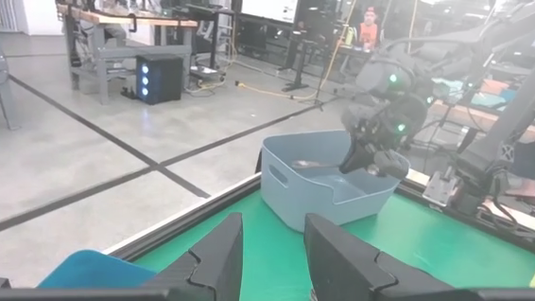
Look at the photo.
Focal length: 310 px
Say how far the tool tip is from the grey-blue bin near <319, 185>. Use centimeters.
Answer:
36.9
